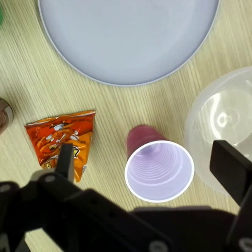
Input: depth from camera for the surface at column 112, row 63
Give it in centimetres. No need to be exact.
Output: 41
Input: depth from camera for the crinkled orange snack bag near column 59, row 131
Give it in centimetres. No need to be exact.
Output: 41
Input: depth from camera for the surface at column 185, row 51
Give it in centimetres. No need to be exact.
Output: 41
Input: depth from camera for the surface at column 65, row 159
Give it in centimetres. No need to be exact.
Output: 13
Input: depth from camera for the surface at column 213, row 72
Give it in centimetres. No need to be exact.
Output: 44
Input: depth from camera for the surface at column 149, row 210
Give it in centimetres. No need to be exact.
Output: 9
